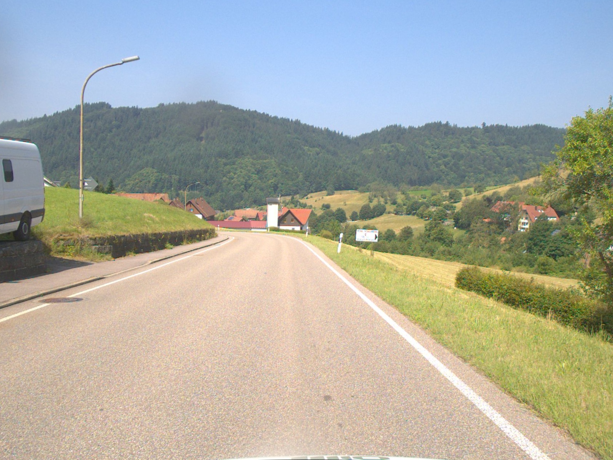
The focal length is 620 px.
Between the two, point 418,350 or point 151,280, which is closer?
point 418,350

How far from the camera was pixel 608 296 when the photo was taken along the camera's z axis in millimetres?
18905

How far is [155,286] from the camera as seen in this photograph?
48.8ft

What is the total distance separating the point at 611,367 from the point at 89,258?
1894cm

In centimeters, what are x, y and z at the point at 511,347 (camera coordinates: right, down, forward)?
(245, 135, 742)

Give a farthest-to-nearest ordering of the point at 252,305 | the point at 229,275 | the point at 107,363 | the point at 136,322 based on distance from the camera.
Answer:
the point at 229,275, the point at 252,305, the point at 136,322, the point at 107,363

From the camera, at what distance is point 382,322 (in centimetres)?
971

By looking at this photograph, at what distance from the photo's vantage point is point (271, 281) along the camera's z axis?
16413mm

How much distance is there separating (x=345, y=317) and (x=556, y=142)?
40.9 ft

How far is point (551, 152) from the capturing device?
19.5 metres

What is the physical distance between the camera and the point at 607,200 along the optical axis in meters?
17.7

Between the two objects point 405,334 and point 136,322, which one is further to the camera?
point 136,322

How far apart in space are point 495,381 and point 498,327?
2444 mm

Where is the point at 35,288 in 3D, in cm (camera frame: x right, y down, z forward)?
(-597, 123, 1365)

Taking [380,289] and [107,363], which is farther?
[380,289]

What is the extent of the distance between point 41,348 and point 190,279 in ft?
30.1

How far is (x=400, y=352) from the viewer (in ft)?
24.6

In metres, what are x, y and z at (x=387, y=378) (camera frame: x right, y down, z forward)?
(0.81, 1.43, 6.27)

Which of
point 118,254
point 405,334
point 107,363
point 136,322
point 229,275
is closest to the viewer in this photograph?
point 107,363

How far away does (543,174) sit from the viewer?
19032 millimetres

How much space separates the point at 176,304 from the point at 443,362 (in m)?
6.13

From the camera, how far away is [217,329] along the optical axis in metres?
9.00

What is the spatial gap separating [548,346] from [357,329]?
2.74 m
